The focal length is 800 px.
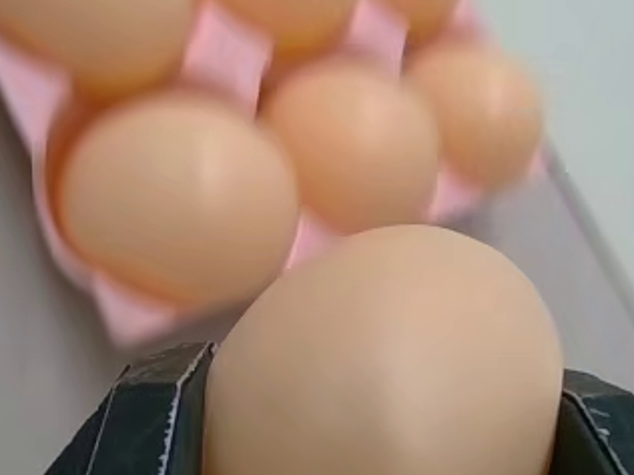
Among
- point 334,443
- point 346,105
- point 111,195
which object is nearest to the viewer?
point 334,443

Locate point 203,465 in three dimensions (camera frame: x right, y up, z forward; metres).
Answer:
(-0.012, -0.023, 0.079)

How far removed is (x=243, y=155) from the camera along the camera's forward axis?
0.14 meters

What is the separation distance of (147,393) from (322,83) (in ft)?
0.33

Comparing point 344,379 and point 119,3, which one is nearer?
point 344,379

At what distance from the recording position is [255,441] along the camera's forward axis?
7.6 cm

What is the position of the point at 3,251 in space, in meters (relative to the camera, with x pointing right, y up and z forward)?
(-0.061, -0.003, 0.152)

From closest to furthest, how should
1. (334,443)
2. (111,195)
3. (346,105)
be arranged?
(334,443)
(111,195)
(346,105)

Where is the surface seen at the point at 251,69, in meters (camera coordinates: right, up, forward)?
(-0.013, 0.034, 0.164)

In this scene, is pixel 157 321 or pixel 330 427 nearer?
pixel 330 427

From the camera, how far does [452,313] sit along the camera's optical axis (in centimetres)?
7.9

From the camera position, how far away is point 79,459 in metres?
0.07

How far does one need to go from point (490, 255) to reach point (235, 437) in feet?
0.11

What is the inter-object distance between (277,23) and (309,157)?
32mm

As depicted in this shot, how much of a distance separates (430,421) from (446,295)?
14 millimetres

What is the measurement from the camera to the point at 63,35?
137mm

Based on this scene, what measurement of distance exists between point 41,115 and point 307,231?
0.173ft

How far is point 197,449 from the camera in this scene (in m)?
0.08

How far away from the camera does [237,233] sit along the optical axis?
0.445 ft

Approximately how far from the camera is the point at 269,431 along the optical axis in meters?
0.08

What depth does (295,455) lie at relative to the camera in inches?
2.90

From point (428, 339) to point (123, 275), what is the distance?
0.236 ft

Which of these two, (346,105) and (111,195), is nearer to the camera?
(111,195)
